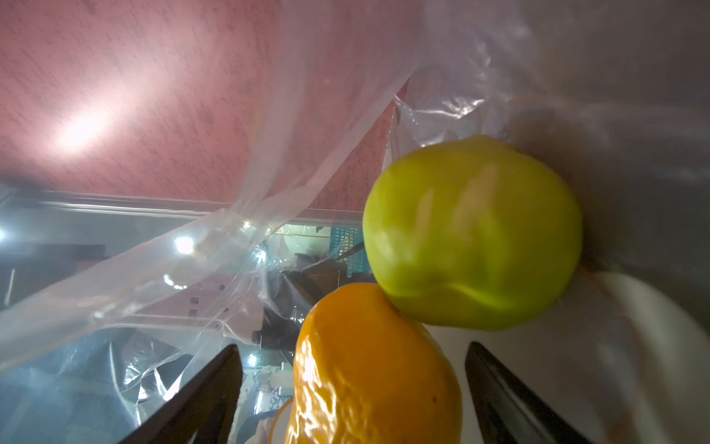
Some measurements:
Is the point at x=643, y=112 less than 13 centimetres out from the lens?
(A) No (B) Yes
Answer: (B)
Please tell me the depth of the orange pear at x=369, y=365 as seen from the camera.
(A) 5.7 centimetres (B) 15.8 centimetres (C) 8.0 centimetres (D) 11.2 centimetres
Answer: (C)
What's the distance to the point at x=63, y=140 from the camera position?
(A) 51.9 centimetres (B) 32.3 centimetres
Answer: (A)
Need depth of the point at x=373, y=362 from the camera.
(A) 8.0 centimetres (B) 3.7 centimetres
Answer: (A)
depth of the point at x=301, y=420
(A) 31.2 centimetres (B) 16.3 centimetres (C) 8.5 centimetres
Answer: (C)
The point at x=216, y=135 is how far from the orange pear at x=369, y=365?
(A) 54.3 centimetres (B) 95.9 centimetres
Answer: (A)
